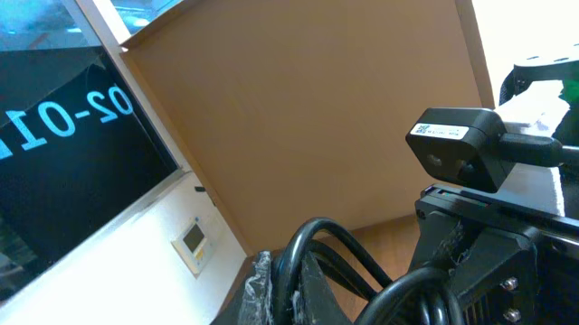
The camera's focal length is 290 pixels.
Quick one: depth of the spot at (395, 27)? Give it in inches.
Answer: 26.6
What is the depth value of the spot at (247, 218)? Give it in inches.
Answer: 39.7
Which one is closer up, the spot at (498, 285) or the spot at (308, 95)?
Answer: spot at (498, 285)
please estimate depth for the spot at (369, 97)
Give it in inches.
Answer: 29.6
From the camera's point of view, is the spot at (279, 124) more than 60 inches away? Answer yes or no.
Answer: no
